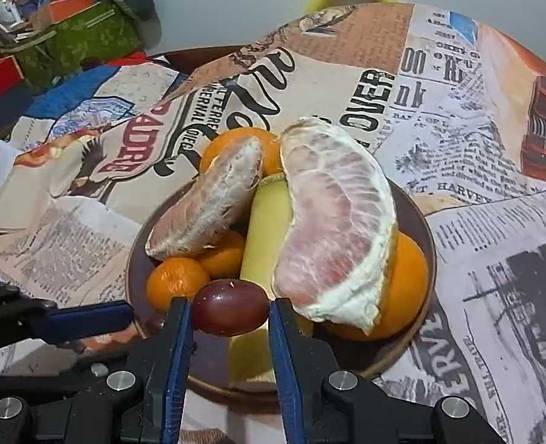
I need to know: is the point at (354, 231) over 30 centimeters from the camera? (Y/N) N
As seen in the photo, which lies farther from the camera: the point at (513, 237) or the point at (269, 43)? The point at (269, 43)
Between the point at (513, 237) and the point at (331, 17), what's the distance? 44.1 centimeters
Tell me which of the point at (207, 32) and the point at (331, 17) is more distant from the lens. The point at (207, 32)
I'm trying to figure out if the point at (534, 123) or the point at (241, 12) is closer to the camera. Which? The point at (534, 123)
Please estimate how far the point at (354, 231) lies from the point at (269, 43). 50.7 centimeters
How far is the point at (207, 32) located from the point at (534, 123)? 146.1 centimeters
